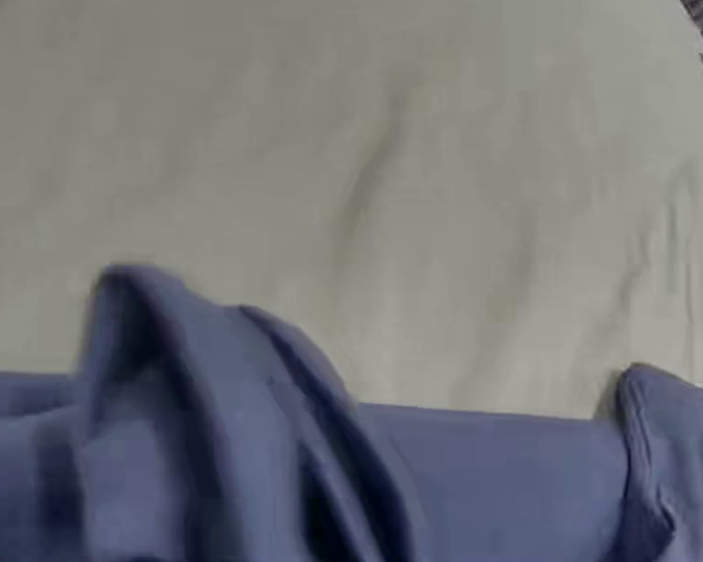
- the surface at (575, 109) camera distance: 28 centimeters.
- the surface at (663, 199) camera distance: 30 centimeters.
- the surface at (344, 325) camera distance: 14 centimeters.
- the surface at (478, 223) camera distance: 19 centimeters.
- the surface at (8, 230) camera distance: 11 centimeters.
